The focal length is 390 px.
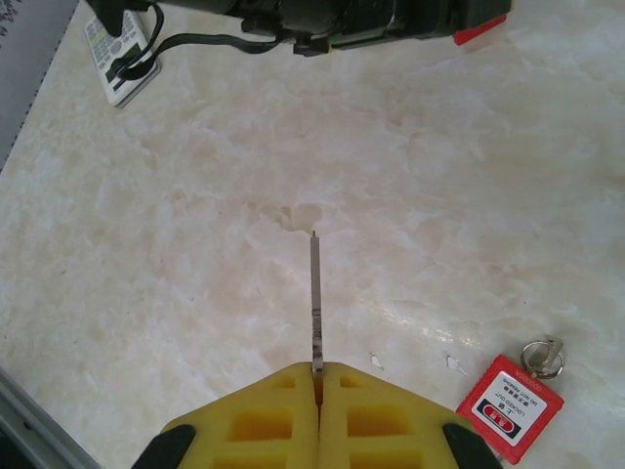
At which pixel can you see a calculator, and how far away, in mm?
[118,59], 469 mm

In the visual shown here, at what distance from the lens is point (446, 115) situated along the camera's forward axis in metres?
0.290

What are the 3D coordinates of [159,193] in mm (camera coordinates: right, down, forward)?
(-162, -47, 406)

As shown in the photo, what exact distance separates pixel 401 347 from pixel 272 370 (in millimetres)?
104

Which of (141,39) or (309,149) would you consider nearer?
(309,149)

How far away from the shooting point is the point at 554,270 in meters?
0.237

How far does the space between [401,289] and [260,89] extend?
24.1 centimetres

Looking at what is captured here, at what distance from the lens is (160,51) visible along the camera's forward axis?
1.476 ft

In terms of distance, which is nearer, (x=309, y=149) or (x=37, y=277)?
(x=309, y=149)

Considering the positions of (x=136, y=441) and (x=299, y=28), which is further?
(x=136, y=441)

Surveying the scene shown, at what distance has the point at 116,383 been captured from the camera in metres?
0.368

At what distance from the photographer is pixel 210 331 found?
1.100 ft

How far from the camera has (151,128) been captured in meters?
0.437

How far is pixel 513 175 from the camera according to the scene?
26.0 centimetres

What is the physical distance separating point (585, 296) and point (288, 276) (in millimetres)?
203

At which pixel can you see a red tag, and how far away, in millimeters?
(508, 408), 213 millimeters

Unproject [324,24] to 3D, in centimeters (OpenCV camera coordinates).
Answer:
(0.6, -10.6, 18.9)

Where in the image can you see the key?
(314, 294)

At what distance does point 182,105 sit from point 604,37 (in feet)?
1.249

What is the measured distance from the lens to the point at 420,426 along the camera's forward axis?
0.063 metres
